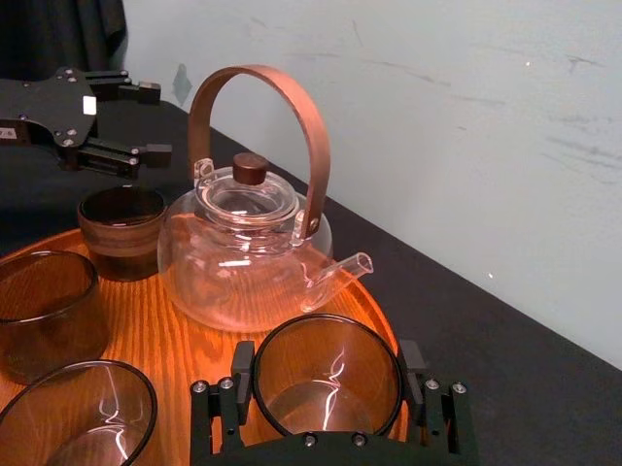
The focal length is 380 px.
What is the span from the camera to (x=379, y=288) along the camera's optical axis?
37.4cm

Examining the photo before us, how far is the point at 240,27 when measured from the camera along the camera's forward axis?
0.57 meters

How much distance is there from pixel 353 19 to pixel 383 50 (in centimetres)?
5.5

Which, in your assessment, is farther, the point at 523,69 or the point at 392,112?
the point at 392,112

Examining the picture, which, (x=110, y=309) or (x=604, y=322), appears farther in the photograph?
(x=604, y=322)

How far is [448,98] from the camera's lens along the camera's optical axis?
37.6 centimetres

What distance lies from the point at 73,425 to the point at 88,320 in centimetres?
6.1

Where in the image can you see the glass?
(326, 373)

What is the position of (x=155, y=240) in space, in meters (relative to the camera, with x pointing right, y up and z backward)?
(-0.131, -0.001, -0.315)

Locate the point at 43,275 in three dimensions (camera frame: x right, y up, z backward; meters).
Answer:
(-0.194, -0.026, -0.272)

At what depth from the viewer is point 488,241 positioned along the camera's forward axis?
388 millimetres

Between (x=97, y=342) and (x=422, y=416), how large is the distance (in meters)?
0.22

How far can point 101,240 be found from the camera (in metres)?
0.30

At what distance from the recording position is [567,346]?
343 mm

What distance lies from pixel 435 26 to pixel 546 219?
21.0 centimetres

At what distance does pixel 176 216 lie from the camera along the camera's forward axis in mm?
294

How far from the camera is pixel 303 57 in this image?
49.5cm

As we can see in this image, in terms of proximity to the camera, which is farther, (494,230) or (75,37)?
(75,37)
